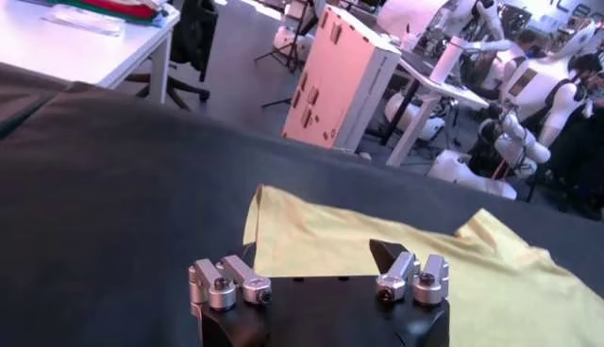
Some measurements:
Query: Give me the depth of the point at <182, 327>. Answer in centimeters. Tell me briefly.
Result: The estimated depth of the point at <182, 327> from the camera is 25.2 centimeters.
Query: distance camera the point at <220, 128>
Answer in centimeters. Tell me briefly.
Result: Seen from the camera, the point at <220, 128> lies at a depth of 48.6 centimeters.
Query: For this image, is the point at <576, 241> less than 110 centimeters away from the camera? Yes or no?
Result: yes
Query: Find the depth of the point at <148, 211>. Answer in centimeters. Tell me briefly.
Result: In this image, the depth of the point at <148, 211> is roughly 32.5 centimeters.
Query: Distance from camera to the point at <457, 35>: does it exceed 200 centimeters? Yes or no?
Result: yes
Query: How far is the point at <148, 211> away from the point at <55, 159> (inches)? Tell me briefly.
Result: From the point at <148, 211> to the point at <55, 159> it is 4.7 inches.
